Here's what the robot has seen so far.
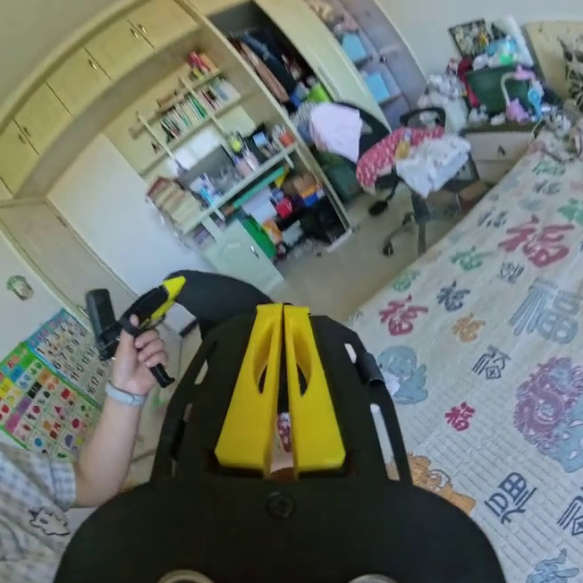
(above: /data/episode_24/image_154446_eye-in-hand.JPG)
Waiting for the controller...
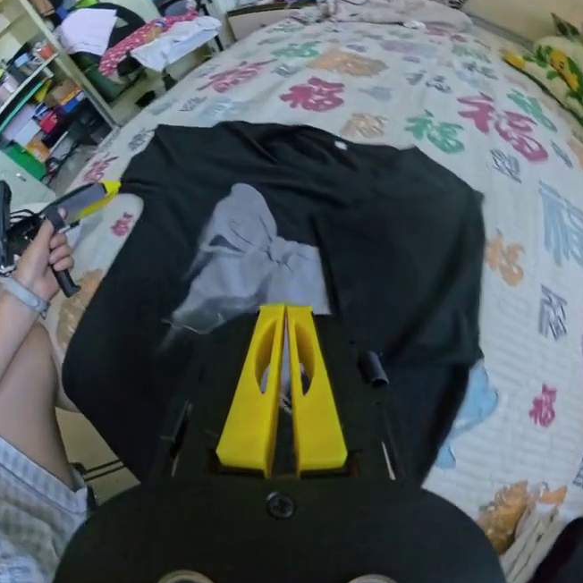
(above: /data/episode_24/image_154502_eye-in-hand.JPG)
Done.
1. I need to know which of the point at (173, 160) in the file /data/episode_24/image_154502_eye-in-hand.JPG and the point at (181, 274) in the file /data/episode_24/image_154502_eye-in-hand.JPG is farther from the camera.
the point at (173, 160) in the file /data/episode_24/image_154502_eye-in-hand.JPG
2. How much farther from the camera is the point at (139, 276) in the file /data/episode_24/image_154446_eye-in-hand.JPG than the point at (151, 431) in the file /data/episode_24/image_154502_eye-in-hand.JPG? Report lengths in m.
2.219 metres
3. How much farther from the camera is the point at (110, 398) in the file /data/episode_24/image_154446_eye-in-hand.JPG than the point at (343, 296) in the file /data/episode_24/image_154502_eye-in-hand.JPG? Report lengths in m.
0.052 metres
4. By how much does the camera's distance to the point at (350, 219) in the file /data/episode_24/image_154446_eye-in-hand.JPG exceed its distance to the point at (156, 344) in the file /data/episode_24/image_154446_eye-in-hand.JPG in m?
approximately 1.961 metres
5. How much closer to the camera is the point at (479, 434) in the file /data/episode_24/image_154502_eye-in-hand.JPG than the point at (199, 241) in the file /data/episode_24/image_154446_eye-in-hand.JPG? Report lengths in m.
2.022 metres
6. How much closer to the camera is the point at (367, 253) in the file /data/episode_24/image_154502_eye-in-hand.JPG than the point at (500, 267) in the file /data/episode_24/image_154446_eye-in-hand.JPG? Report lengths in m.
0.210 metres
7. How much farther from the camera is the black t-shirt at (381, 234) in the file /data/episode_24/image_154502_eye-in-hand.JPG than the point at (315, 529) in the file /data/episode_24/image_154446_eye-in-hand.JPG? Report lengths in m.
0.274 metres
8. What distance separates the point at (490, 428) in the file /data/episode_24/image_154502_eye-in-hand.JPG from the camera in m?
approximately 0.212 metres
